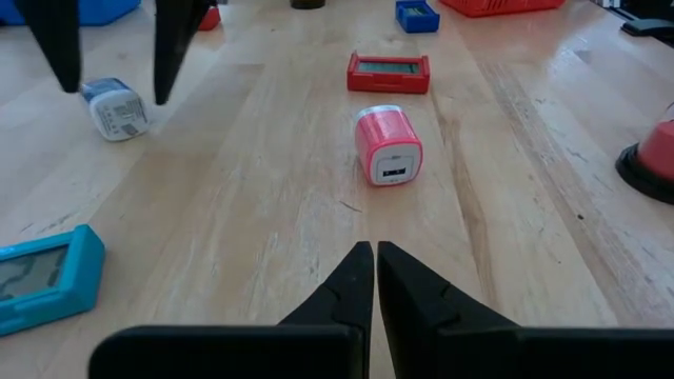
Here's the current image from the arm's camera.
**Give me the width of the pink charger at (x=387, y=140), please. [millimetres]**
31 mm

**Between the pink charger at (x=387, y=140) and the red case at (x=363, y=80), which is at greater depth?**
the red case

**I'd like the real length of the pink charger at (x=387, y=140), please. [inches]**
1.7 in

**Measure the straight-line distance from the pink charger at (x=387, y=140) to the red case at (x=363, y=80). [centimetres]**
10.9 cm

